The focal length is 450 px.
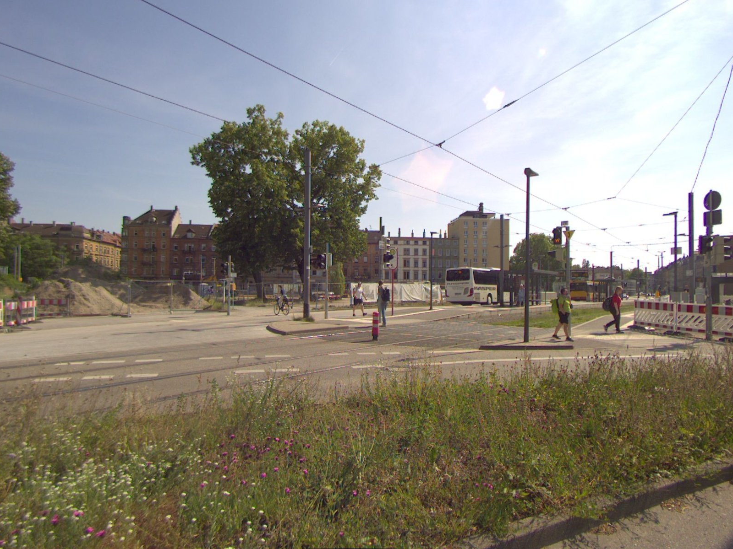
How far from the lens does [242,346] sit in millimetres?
11058

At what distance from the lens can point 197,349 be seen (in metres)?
10.4

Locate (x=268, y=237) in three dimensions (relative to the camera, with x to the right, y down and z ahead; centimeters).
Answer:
(-1037, -376, 4748)

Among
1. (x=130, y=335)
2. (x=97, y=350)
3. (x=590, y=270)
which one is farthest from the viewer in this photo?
(x=590, y=270)

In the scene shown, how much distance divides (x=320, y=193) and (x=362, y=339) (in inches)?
1759

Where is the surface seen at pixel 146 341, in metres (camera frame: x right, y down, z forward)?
(-5.76, 1.69, 11.66)

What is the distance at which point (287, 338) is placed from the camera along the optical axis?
12.6 m

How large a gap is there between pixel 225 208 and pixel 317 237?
36.6 ft

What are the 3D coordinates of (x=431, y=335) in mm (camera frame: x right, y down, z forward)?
(1976, 1798, 13872)

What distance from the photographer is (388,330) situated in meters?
15.6

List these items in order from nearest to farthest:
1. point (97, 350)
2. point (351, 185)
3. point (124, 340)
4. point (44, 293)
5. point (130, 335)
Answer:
point (97, 350), point (124, 340), point (130, 335), point (44, 293), point (351, 185)

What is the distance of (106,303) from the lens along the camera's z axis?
29.3 m

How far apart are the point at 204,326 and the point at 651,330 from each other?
1587 centimetres

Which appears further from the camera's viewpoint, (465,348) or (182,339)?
(182,339)

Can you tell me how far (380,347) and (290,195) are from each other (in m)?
40.6

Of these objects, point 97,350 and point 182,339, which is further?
point 182,339

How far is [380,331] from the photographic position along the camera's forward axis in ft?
49.8

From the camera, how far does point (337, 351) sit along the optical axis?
10.3 meters

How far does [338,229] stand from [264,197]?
16111 mm

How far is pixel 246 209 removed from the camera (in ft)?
152

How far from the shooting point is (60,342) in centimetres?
1155

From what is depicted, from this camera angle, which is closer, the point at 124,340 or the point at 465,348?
the point at 465,348

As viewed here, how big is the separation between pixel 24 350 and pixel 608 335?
15709 millimetres
